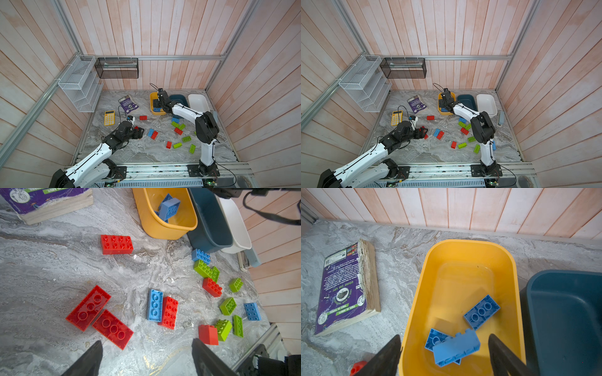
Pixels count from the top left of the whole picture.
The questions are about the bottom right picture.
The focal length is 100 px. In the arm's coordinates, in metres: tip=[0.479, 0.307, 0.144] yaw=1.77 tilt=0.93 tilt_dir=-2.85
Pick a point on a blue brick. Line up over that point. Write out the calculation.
Blue brick: pixel (456, 348)
Spot straight below the gripper: (448, 338)
Error right in the picture ≈ 0.011 m
Error up in the picture ≈ -0.012 m
Picture right, in the arm's axes = (cos(yaw), sin(yaw)) = (cos(1.77), sin(1.77)) = (-0.198, 0.980)
Picture up, in the arm's axes = (-sin(yaw), cos(yaw)) = (-0.980, -0.198)
Move = error right × picture right + error up × picture up = 0.011 × (-0.198, 0.980) + (-0.012) × (-0.980, -0.198) = (0.010, 0.013) m
Target = tip + move = (0.479, 0.307) + (0.010, 0.013) = (0.489, 0.320) m
Length of the move = √(0.010² + 0.013²) = 0.016 m
Lined up to begin with (within 0.02 m)? 0.016 < 0.02, so yes
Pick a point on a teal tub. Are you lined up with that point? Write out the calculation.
Teal tub: pixel (561, 309)
Spot straight below the gripper: (448, 338)
Error right in the picture ≈ 0.218 m
Error up in the picture ≈ 0.044 m
Picture right, in the arm's axes = (cos(yaw), sin(yaw)) = (cos(1.77), sin(1.77)) = (-0.198, 0.980)
Picture up, in the arm's axes = (-sin(yaw), cos(yaw)) = (-0.980, -0.198)
Move = error right × picture right + error up × picture up = 0.218 × (-0.198, 0.980) + 0.044 × (-0.980, -0.198) = (-0.086, 0.205) m
Target = tip + move = (0.479, 0.307) + (-0.086, 0.205) = (0.393, 0.512) m
Length of the move = √((-0.086)² + 0.205²) = 0.222 m
Lined up (within 0.02 m)? 0.222 ≥ 0.02, so no
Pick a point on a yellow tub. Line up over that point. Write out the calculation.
Yellow tub: pixel (463, 242)
Spot straight below the gripper: (448, 338)
Error right in the picture ≈ 0.036 m
Error up in the picture ≈ 0.163 m
Picture right, in the arm's axes = (cos(yaw), sin(yaw)) = (cos(1.77), sin(1.77)) = (-0.198, 0.980)
Picture up, in the arm's axes = (-sin(yaw), cos(yaw)) = (-0.980, -0.198)
Move = error right × picture right + error up × picture up = 0.036 × (-0.198, 0.980) + 0.163 × (-0.980, -0.198) = (-0.167, 0.003) m
Target = tip + move = (0.479, 0.307) + (-0.167, 0.003) = (0.312, 0.310) m
Length of the move = √((-0.167)² + 0.003²) = 0.167 m
Lined up to begin with (within 0.02 m)? 0.167 ≥ 0.02, so no
